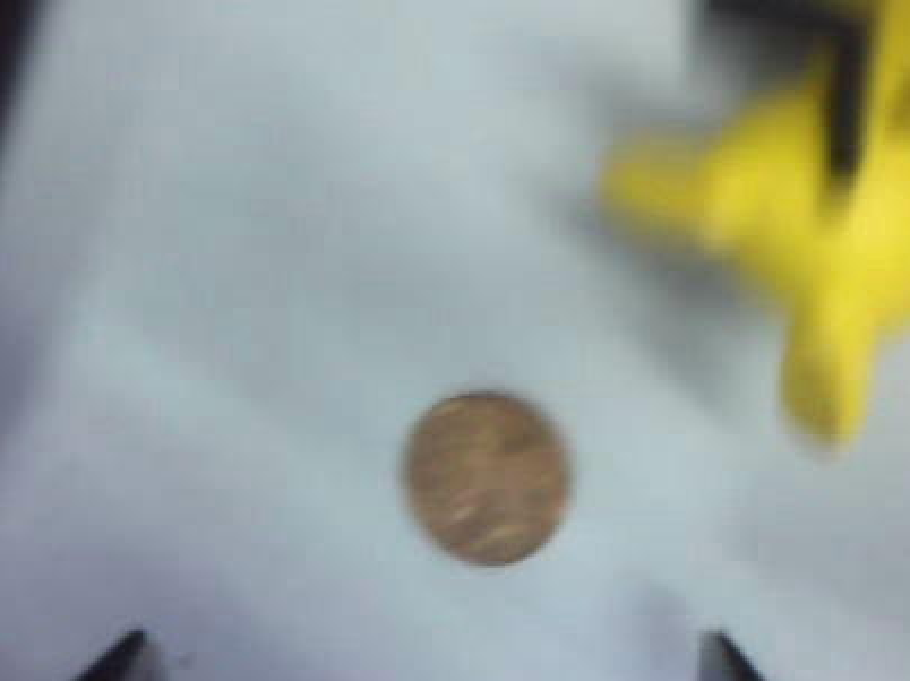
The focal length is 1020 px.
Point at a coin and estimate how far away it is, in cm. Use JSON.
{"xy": [487, 467], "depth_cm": 11.8}
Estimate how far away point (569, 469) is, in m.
0.116
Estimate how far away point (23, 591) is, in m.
0.133
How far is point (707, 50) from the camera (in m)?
0.112
